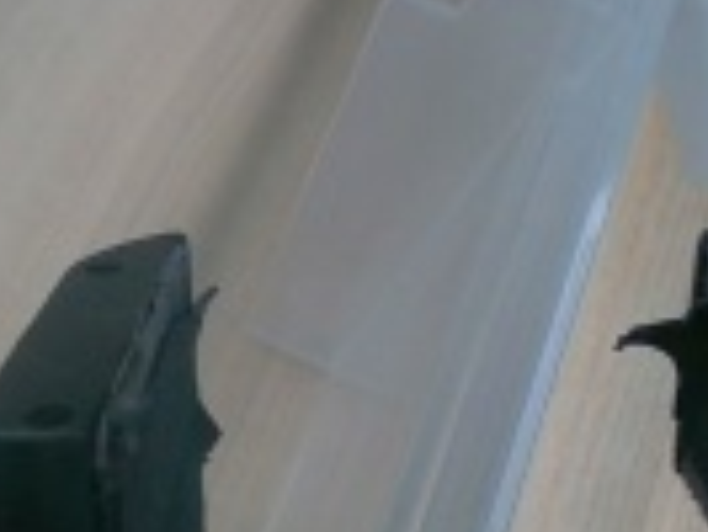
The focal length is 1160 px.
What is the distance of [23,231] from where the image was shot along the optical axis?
0.190 m

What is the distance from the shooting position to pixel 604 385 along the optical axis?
0.672ft

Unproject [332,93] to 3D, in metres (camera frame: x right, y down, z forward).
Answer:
(-0.004, -0.031, 0.214)

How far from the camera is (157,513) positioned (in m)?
0.086

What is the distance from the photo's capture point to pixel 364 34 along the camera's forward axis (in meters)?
0.222

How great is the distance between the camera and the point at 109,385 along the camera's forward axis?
0.269 feet

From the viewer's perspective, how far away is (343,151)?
0.688ft

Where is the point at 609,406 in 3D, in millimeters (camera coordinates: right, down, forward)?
(45, 25, 203)

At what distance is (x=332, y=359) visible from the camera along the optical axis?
0.635 ft

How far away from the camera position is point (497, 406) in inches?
3.83

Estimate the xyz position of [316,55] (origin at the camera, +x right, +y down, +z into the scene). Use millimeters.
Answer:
(-7, -38, 217)

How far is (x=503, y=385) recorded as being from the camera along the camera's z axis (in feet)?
0.321
